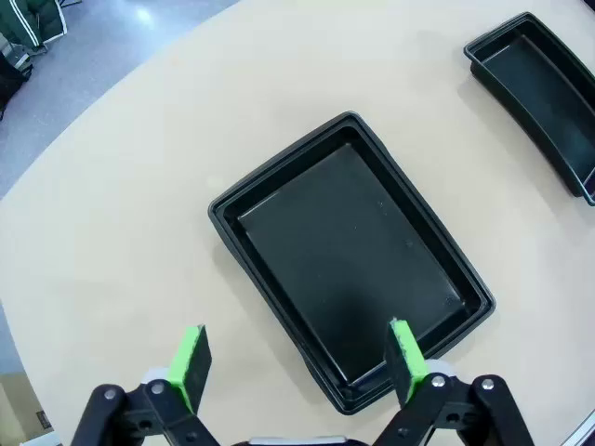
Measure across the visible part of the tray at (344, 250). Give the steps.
Physical size ≈ 13.4 cm
Opposite edges: (275, 313), (428, 206)
Size in pixels = √((428 − 275)² + (313 − 206)²) = 187 px
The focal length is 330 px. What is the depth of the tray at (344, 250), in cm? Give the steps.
Distance from the camera = focal length × physical size / size in pixels = 330 × 13.4 / 187 = 23.6 cm
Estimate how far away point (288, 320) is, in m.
0.23
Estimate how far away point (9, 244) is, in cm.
30.8
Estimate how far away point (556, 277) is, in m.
0.23
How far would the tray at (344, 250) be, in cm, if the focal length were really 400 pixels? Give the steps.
Distance from the camera = focal length × physical size / size in pixels = 400 × 13.4 / 187 = 28.7 cm
